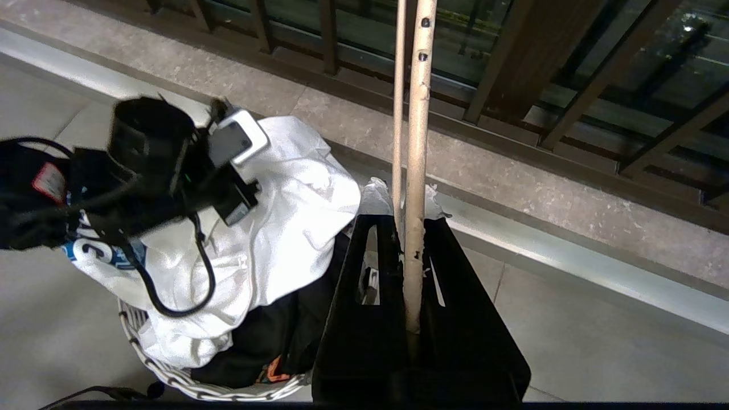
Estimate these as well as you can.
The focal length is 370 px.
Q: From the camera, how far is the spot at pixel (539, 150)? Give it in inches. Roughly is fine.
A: Estimated at 23 inches.
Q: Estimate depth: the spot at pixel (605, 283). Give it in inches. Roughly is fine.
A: Roughly 30 inches from the viewpoint.
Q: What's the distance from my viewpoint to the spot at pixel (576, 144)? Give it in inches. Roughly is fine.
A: Close to 23 inches.
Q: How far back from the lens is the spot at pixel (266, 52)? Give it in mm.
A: 668 millimetres, roughly.
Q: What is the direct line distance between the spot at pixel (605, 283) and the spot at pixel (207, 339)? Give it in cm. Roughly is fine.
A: I get 75 centimetres.
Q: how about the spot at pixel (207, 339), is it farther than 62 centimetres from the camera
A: no
